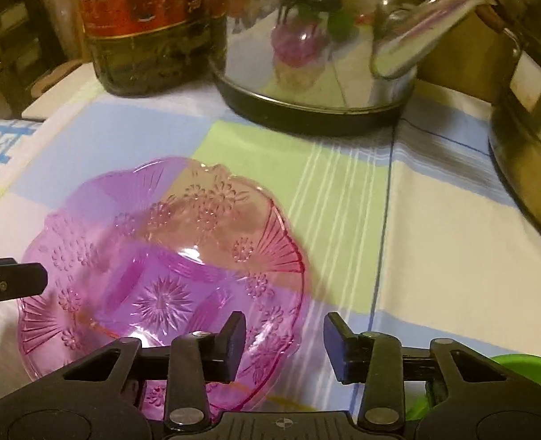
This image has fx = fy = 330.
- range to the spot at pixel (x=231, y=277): 7.7 inches
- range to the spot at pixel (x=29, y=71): 56.8 inches
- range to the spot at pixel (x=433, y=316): 7.4 inches
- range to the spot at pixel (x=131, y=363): 2.9 inches
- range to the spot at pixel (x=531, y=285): 8.0 inches
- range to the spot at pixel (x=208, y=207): 8.4 inches
